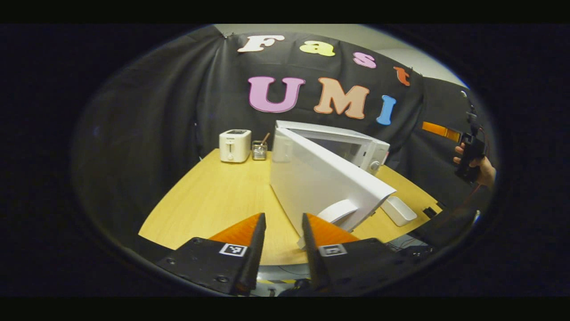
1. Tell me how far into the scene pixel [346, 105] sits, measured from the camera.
74.9 cm
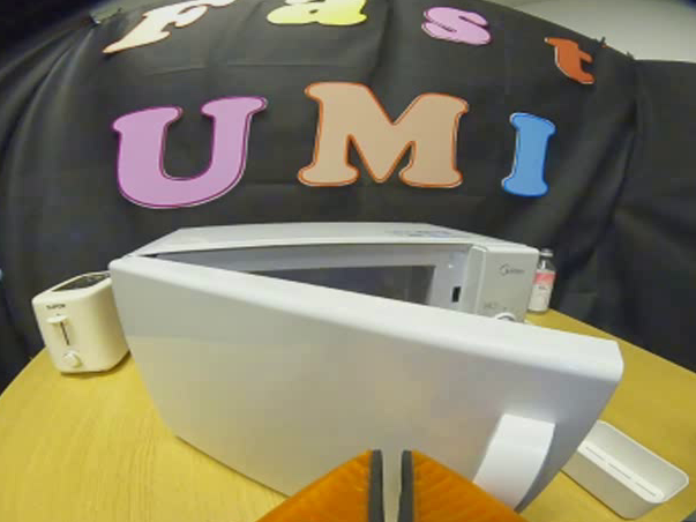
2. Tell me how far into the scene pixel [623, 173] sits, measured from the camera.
85.6 cm
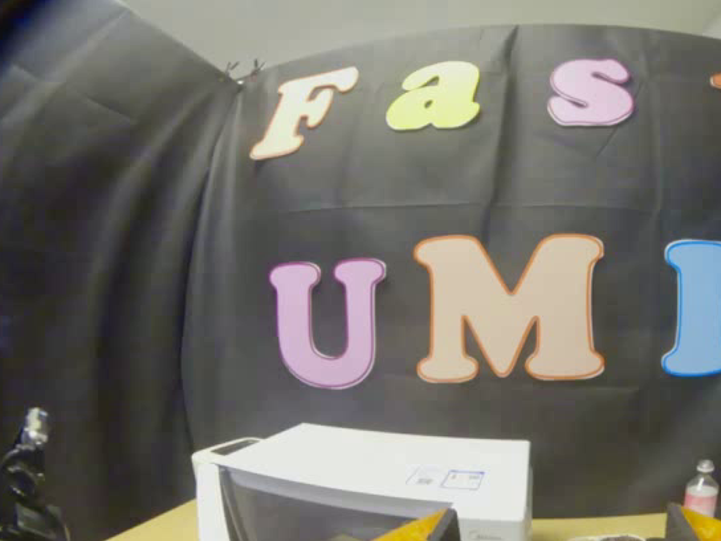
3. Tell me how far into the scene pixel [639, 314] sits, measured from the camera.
70.5 cm
